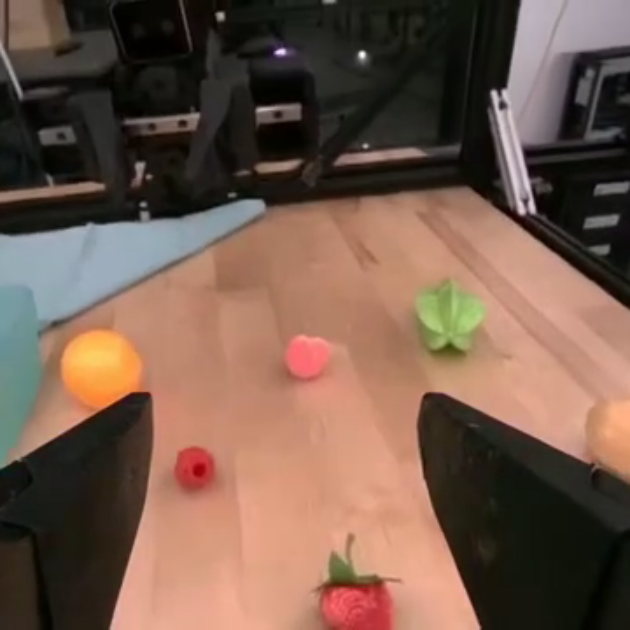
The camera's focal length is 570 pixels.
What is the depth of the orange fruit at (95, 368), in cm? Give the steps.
Physical size: about 5.2 cm
Opposite edges: (65, 385), (133, 349)
Apparent size = sqrt((133 - 65)^2 + (385 - 349)^2) = 77 px
Distance from the camera = focal length * physical size / apparent size = 570 * 5.2 / 77 = 38.5 cm
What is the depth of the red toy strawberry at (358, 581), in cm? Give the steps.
Physical size: about 2.7 cm
Opposite edges: (326, 581), (387, 581)
Apparent size = 387 - 326 = 61 px
Distance from the camera = focal length * physical size / apparent size = 570 * 2.7 / 61 = 25.2 cm
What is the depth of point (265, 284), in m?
0.536
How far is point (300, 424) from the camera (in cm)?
37.4
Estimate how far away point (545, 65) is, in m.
3.156
